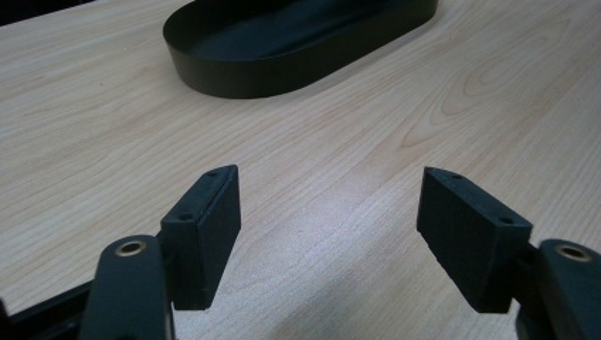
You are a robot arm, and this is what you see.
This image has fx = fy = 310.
the depth at the point at (574, 187)?
Answer:
16.1 centimetres.
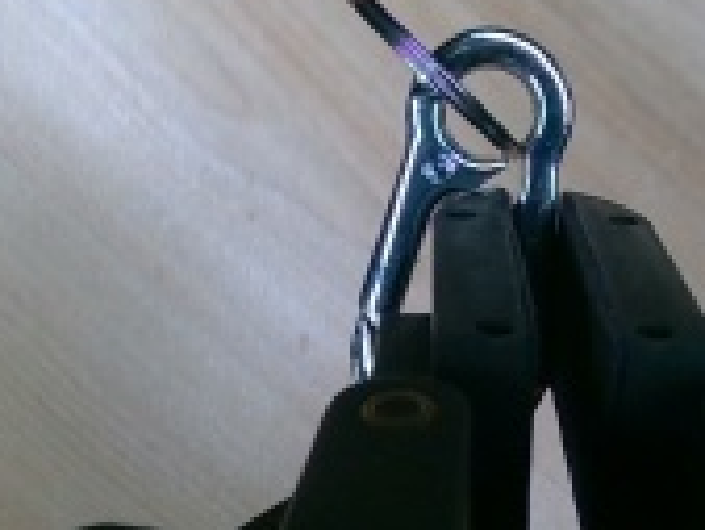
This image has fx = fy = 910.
the depth at the point at (294, 177)?
Answer:
19.7 centimetres.
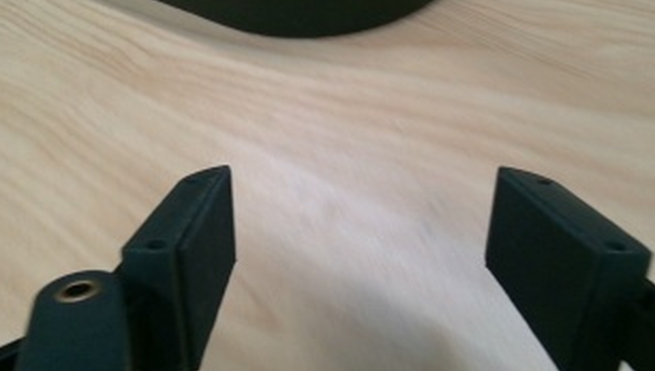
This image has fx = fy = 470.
the depth at the point at (465, 284)?
Answer:
13.4 centimetres.
